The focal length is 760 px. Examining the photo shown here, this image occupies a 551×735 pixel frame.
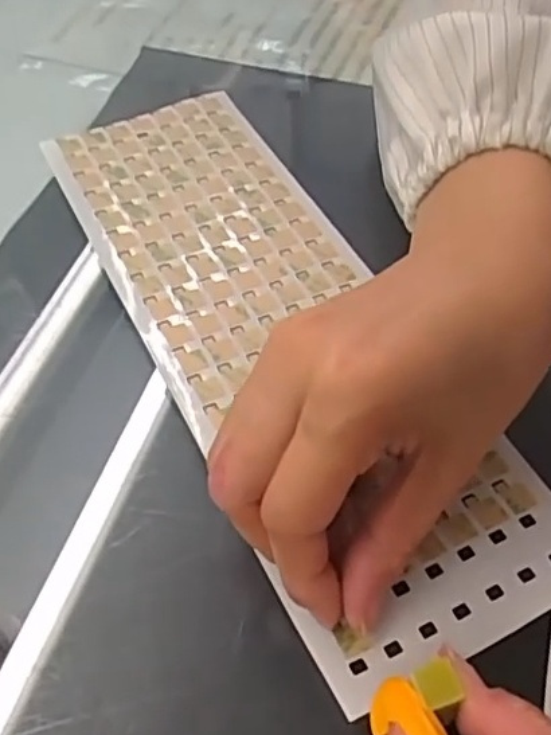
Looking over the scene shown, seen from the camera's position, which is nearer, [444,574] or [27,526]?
[444,574]

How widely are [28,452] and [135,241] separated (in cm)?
76.5

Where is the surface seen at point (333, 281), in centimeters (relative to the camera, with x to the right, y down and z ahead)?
(2.4, -3.5, 30.9)

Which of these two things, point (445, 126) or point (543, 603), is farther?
point (445, 126)

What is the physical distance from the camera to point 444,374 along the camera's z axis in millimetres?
189

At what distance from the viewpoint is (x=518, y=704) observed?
186mm

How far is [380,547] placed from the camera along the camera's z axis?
210 millimetres

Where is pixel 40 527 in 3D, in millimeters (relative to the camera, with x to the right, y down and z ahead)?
(-318, 217, 1035)

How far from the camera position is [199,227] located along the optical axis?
328 millimetres

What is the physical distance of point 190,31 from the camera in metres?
0.435

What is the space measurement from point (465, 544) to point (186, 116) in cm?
24.9

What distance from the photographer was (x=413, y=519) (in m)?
0.210

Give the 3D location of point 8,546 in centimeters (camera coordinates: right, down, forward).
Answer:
(-35.4, 23.7, 101.3)

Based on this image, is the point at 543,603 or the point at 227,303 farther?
the point at 227,303

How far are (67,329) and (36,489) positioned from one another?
0.223 m

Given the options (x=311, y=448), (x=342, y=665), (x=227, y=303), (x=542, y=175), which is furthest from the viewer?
(x=227, y=303)

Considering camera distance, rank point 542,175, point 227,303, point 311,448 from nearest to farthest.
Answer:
point 311,448 → point 542,175 → point 227,303

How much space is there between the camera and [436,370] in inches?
7.39

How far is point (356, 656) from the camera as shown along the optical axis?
0.215 m

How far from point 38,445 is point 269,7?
0.727 m

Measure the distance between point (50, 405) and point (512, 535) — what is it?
0.869m

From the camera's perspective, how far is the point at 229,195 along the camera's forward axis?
1.116 feet

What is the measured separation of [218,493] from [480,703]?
0.085 m
